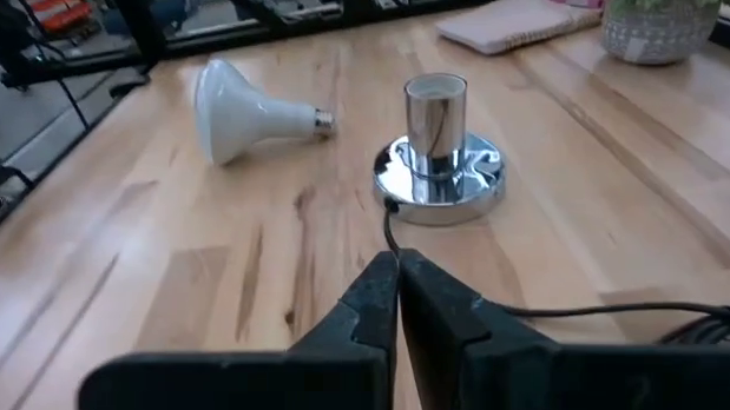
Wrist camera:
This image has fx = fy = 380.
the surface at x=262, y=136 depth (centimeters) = 34.8
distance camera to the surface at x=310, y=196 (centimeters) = 30.5
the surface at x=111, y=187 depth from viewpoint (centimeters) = 35.9
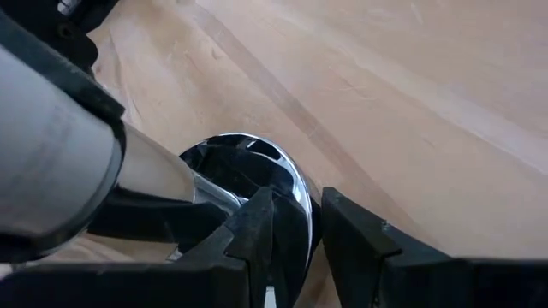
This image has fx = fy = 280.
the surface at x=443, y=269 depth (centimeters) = 4.2
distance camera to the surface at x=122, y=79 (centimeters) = 21.5
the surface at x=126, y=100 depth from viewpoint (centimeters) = 19.9
